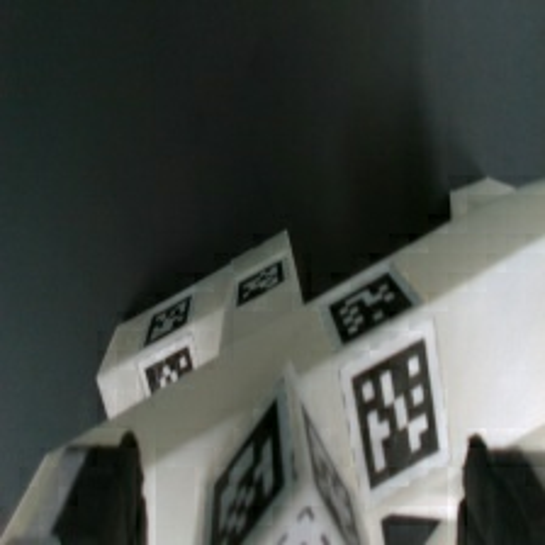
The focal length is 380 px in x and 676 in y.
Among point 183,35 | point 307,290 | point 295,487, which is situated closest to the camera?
point 295,487

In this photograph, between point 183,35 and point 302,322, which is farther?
point 183,35

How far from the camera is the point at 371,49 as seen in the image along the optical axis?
18.4cm

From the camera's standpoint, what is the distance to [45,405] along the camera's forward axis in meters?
0.201

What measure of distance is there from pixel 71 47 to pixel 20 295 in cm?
7.5

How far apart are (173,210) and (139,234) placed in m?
0.018

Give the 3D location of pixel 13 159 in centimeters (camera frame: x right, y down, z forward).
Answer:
(-12.5, -2.9, 18.2)

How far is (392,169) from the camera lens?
0.632 ft

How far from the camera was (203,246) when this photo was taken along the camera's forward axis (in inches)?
7.61

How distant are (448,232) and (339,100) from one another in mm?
82

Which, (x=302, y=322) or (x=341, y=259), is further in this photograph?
(x=341, y=259)

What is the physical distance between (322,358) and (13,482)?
194 mm

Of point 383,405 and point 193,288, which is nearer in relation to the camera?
point 383,405

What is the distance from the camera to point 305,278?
19.9 centimetres

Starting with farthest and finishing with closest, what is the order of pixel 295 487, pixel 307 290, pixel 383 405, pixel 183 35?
pixel 307 290 > pixel 183 35 > pixel 383 405 > pixel 295 487

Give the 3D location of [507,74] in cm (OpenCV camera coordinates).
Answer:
(11.3, -5.4, 18.9)

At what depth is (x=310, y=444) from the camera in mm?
82

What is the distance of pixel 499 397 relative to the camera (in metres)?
0.100

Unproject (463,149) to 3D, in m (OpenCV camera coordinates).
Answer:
(0.094, -0.034, 0.193)

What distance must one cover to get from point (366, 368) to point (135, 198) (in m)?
0.133

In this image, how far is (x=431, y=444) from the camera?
0.332 feet

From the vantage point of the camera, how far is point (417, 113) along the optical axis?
0.189m

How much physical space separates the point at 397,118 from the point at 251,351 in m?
0.113
